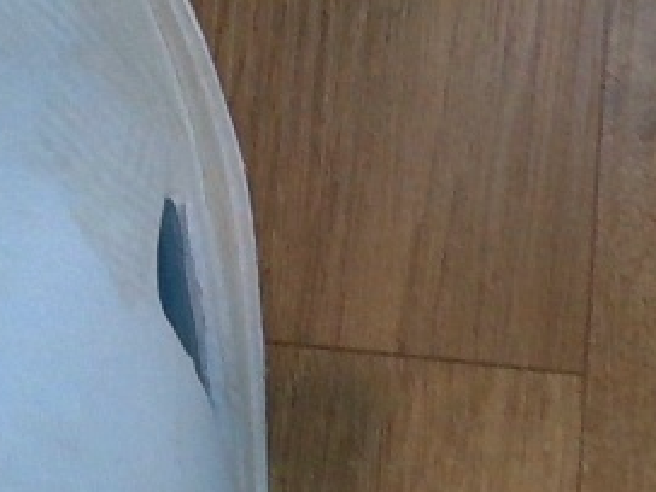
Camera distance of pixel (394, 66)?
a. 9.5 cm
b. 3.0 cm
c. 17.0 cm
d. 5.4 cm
c.
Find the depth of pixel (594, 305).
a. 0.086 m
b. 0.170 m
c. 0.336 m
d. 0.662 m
b.
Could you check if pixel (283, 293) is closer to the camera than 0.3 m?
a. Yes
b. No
a.
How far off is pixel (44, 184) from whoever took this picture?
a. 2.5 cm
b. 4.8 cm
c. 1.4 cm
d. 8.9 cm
d.
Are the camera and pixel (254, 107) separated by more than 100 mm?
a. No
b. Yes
b.
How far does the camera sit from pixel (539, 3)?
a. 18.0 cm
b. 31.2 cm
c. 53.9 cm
a.
